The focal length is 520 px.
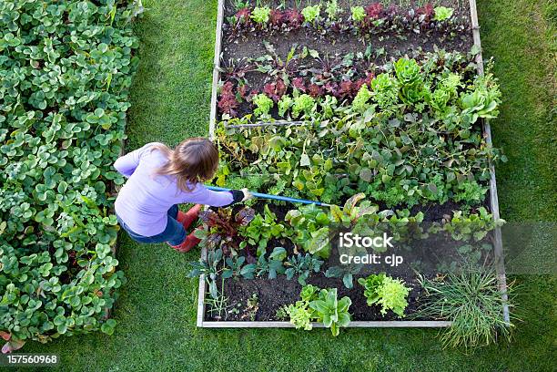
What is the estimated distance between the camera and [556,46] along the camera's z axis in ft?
15.7

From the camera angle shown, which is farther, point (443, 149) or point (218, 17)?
point (218, 17)

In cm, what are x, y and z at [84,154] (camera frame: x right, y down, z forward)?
(-163, -26, 433)

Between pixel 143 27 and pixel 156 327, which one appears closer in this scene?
pixel 156 327

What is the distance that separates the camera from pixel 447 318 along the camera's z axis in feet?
12.8

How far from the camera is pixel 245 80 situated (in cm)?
462

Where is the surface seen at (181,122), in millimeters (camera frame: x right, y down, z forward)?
(-887, -579, 4715)

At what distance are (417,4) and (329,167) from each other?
205cm

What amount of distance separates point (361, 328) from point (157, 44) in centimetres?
327

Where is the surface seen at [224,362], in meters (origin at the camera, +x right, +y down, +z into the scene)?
(-0.42, 1.36, 3.99)

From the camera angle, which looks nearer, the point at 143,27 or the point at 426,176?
the point at 426,176

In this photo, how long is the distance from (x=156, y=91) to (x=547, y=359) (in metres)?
3.99

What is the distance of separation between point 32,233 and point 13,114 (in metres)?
1.11

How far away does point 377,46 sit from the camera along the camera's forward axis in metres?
4.75

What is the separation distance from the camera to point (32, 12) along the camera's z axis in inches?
194

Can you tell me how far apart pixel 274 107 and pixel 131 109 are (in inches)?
53.7

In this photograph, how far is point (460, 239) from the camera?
398 centimetres

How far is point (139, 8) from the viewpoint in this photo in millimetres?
5012

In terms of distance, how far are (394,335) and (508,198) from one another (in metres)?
1.51

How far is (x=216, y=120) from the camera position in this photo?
456 cm

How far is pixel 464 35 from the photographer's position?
15.6 ft
